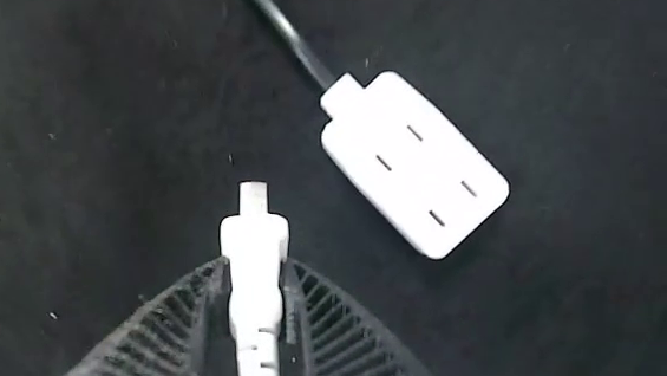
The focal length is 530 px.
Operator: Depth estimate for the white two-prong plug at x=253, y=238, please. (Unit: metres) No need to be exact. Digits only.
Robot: 0.13
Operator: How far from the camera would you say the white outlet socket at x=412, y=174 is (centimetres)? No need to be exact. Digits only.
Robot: 14
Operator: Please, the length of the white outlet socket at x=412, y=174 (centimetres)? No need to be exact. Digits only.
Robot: 6
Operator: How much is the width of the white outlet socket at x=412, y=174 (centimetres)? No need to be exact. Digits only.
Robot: 3
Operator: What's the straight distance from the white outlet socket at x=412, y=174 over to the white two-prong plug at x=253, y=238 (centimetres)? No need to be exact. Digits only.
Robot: 5
